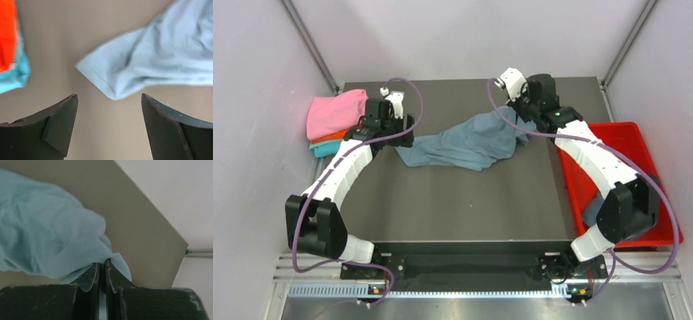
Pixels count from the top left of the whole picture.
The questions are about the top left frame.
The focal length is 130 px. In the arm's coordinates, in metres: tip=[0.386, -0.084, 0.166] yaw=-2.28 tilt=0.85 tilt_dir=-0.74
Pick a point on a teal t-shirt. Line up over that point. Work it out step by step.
Teal t-shirt: at (13, 78)
Spot straight below the gripper: (107, 87)
Offset right in the picture ≈ -0.194 m
Offset up in the picture ≈ 0.022 m
Picture right, in the arm's axes = (cos(yaw), sin(yaw)) = (cos(-2.28), sin(-2.28)) = (-0.651, -0.759)
Picture up, in the arm's axes = (-sin(yaw), cos(yaw)) = (0.759, -0.651)
Move = offset right × picture right + offset up × picture up = -0.194 × (-0.651, -0.759) + 0.022 × (0.759, -0.651) = (0.143, 0.133) m
New position = tip + move = (0.386, -0.084) + (0.143, 0.133) = (0.529, 0.049) m
Length of the move = √(0.143² + 0.133²) = 0.195 m
Lined up before moving (within 0.02 m)? 0.195 ≥ 0.02, so no
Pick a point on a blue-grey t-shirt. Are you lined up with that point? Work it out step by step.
Blue-grey t-shirt: at (159, 56)
Spot straight below the gripper: (107, 87)
Offset right in the picture ≈ 0.119 m
Offset up in the picture ≈ 0.069 m
Picture right, in the arm's axes = (cos(yaw), sin(yaw)) = (cos(-2.28), sin(-2.28)) = (-0.651, -0.759)
Picture up, in the arm's axes = (-sin(yaw), cos(yaw)) = (0.759, -0.651)
Move = offset right × picture right + offset up × picture up = 0.119 × (-0.651, -0.759) + 0.069 × (0.759, -0.651) = (-0.025, -0.135) m
New position = tip + move = (0.386, -0.084) + (-0.025, -0.135) = (0.361, -0.219) m
Length of the move = √((-0.025)² + (-0.135)²) = 0.137 m
Lined up (within 0.02 m)? 0.137 ≥ 0.02, so no
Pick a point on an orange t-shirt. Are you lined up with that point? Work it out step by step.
Orange t-shirt: at (6, 33)
Spot straight below the gripper: (107, 87)
Offset right in the picture ≈ -0.190 m
Offset up in the picture ≈ 0.107 m
Picture right, in the arm's axes = (cos(yaw), sin(yaw)) = (cos(-2.28), sin(-2.28)) = (-0.651, -0.759)
Picture up, in the arm's axes = (-sin(yaw), cos(yaw)) = (0.759, -0.651)
Move = offset right × picture right + offset up × picture up = -0.190 × (-0.651, -0.759) + 0.107 × (0.759, -0.651) = (0.205, 0.075) m
New position = tip + move = (0.386, -0.084) + (0.205, 0.075) = (0.591, -0.009) m
Length of the move = √(0.205² + 0.075²) = 0.218 m
Lined up (within 0.02 m)? 0.218 ≥ 0.02, so no
